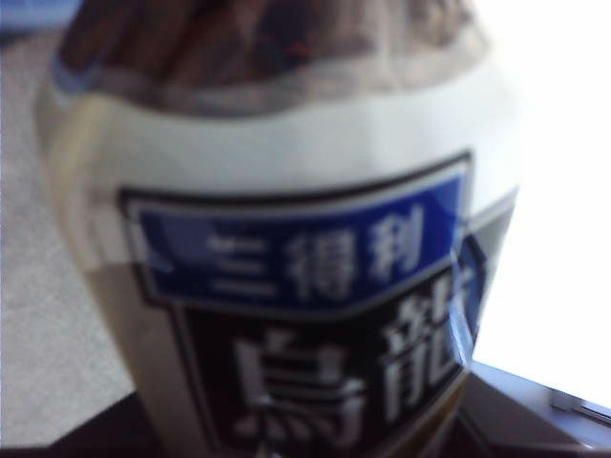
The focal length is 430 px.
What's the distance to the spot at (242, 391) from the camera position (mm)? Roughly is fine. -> 65 millimeters.
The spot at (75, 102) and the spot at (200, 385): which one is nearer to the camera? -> The spot at (200, 385).
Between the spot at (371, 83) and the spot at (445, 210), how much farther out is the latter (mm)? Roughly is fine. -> 28 millimeters.
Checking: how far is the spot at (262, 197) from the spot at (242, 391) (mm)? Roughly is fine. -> 29 millimeters.
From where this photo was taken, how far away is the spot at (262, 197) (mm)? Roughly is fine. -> 64 millimeters.
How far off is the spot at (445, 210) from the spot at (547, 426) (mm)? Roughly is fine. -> 98 millimeters.
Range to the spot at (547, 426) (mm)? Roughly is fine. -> 71 millimeters.
